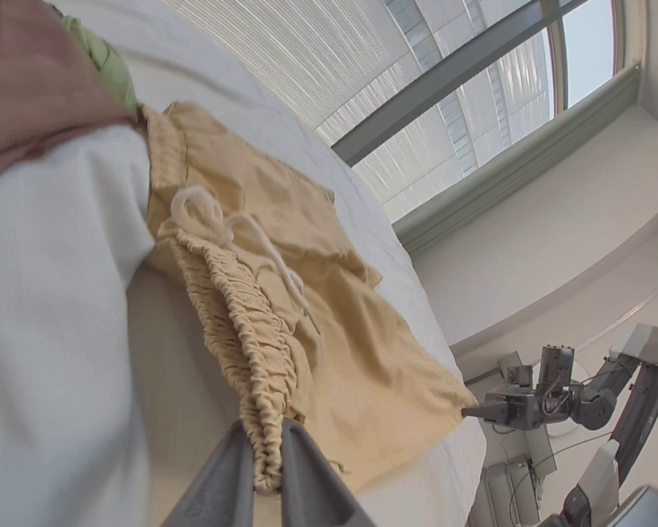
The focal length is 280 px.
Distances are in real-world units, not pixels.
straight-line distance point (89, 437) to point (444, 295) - 2.216 m
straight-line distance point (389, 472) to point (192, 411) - 0.249 m
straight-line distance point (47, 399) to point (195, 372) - 0.091 m
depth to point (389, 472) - 0.263 m
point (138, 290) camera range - 0.128 m
